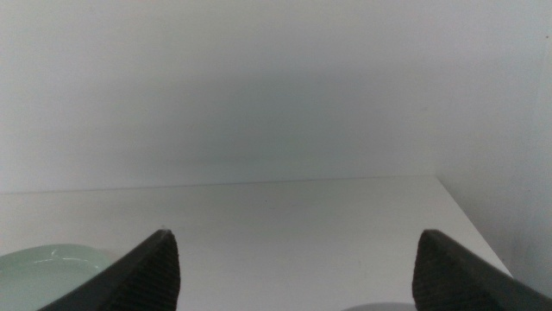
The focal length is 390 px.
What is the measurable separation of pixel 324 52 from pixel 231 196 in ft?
0.877

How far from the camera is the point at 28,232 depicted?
0.561m

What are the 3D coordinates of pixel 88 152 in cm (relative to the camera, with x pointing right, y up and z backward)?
(-30.5, 0.8, -65.7)

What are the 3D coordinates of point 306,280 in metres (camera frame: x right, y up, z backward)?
(0.040, -0.134, -0.425)

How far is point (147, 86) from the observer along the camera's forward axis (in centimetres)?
61.2

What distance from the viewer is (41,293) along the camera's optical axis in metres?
0.425

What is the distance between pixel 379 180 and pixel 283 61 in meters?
0.251

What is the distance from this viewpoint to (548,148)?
0.580 m

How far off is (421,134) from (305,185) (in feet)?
0.664

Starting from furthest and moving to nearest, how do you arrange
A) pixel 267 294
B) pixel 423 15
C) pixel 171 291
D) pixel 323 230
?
pixel 423 15 → pixel 323 230 → pixel 267 294 → pixel 171 291

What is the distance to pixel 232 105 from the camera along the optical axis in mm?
618

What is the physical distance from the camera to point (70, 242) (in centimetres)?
53.1

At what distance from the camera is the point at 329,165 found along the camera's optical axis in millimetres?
650

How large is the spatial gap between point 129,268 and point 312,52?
53.6 centimetres

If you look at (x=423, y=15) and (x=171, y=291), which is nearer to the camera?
(x=171, y=291)

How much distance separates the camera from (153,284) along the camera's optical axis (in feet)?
0.323

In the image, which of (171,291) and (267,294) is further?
(267,294)
